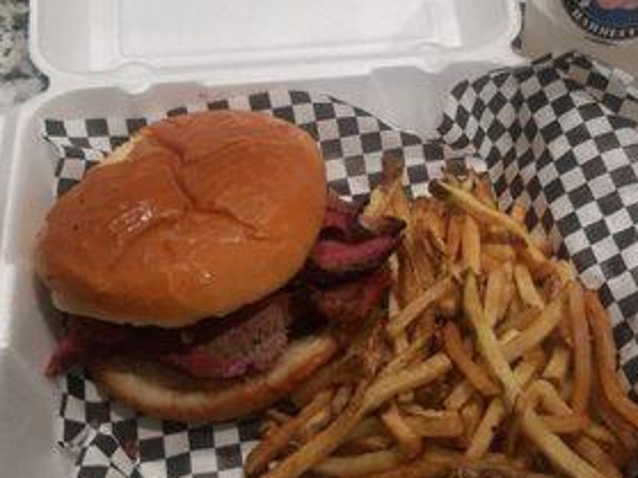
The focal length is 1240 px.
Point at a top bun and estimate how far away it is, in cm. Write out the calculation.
Pixel: (186, 220)
Endpoints: (44, 280), (323, 165)
Apparent size = √((323 - 44)² + (280 - 165)²) = 302 px
True size ≈ 10.6 cm
Depth = focal length × true size / apparent size = 1240 × 10.6 / 302 = 43.5 cm
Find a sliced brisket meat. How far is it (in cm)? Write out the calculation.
Pixel: (266, 321)
Endpoints: (46, 371), (399, 243)
Apparent size = √((399 - 46)² + (371 - 243)²) = 375 px
True size ≈ 13.6 cm
Depth = focal length × true size / apparent size = 1240 × 13.6 / 375 = 45.0 cm
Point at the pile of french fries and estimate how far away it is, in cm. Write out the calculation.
Pixel: (463, 373)
Endpoints: (252, 451), (609, 328)
Apparent size = √((609 - 252)² + (451 - 328)²) = 378 px
True size ≈ 13.2 cm
Depth = focal length × true size / apparent size = 1240 × 13.2 / 378 = 43.3 cm
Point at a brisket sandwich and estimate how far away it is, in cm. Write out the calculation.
Pixel: (209, 266)
Endpoints: (58, 303), (396, 225)
Apparent size = √((396 - 58)² + (303 - 225)²) = 347 px
True size ≈ 12.4 cm
Depth = focal length × true size / apparent size = 1240 × 12.4 / 347 = 44.3 cm
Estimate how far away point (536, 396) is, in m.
0.42
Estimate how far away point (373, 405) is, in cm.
41.7
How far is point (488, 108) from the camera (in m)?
0.51
